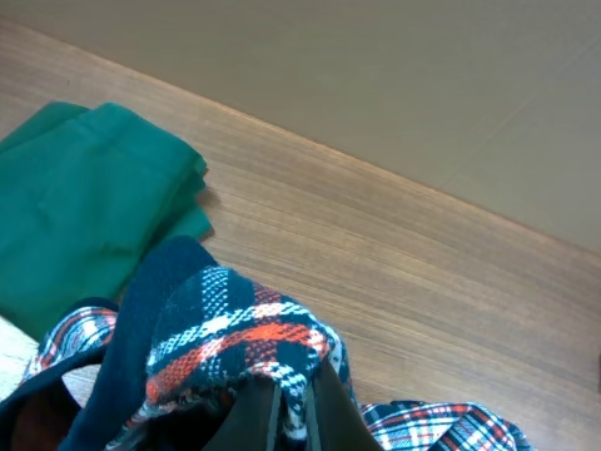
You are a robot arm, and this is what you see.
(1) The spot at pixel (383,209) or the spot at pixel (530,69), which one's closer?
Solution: The spot at pixel (530,69) is closer to the camera.
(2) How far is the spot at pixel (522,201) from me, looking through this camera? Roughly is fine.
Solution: 62 cm.
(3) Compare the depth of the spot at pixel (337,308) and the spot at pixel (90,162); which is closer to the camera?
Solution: That's the spot at pixel (90,162).
